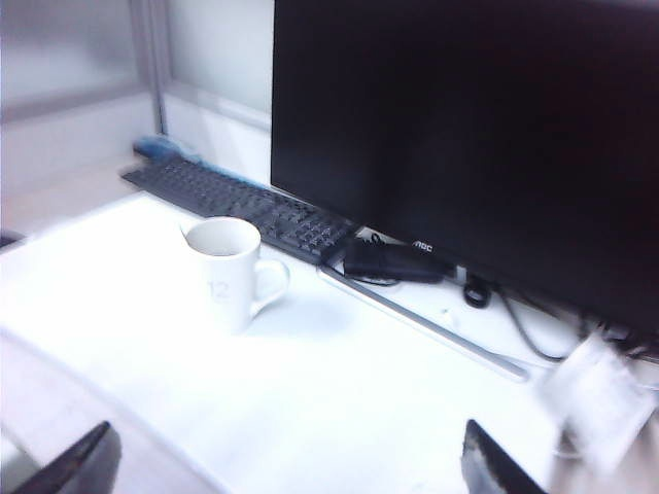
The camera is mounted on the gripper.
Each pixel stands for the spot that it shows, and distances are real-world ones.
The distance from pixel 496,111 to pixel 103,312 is 52 cm.
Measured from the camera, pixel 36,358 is 52 cm away.
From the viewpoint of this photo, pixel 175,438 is 45 cm away.
